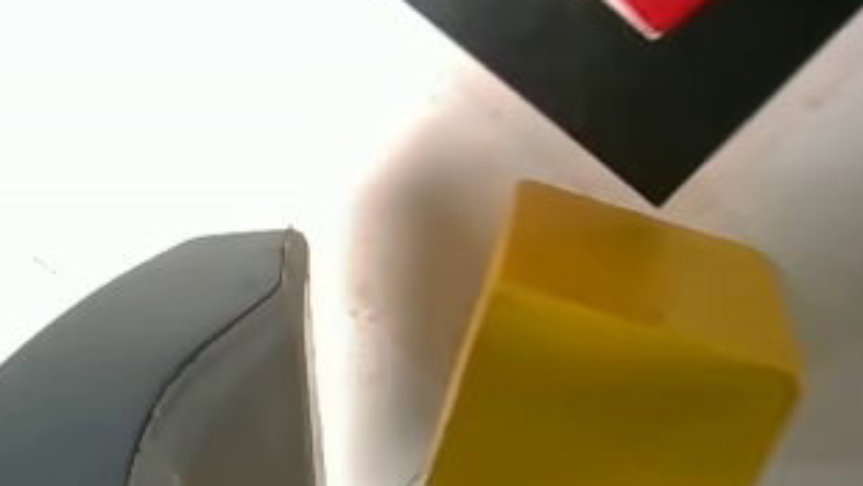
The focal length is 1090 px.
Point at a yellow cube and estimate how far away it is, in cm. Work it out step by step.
Location: (621, 403)
Opposite edges: (463, 346), (773, 449)
Size in pixels = √((773 - 463)² + (449 - 346)²) = 327 px
Real size ≈ 4.1 cm
Distance from the camera = focal length · real size / size in pixels = 1090 · 4.1 / 327 = 13.7 cm
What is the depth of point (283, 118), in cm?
17.6
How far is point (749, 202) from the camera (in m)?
0.16
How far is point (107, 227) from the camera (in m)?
0.19
